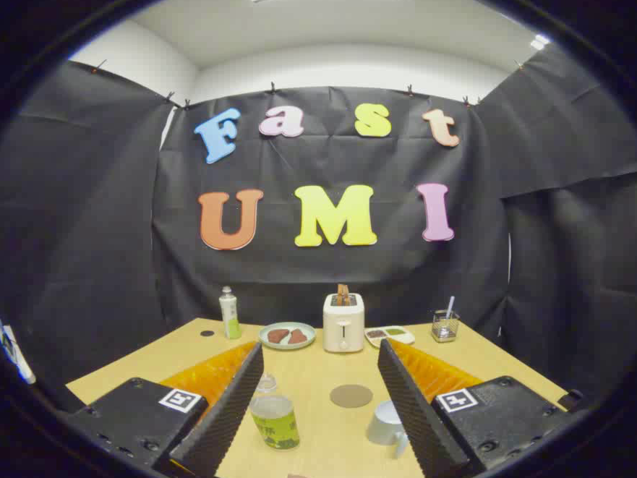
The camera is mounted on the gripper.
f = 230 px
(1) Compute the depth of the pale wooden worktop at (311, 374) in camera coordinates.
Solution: Along the camera's viewing axis, the pale wooden worktop at (311, 374) is 485 mm out.
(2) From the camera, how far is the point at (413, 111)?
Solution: The point at (413, 111) appears at a camera distance of 1001 mm.
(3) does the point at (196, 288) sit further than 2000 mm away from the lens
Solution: No.
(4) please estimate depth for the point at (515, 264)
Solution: The point at (515, 264) has a depth from the camera of 834 mm.
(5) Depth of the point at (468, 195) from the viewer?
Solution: The distance from the camera to the point at (468, 195) is 924 mm.
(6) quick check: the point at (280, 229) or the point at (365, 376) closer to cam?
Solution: Between the point at (280, 229) and the point at (365, 376), the one more in the foreground is the point at (365, 376).
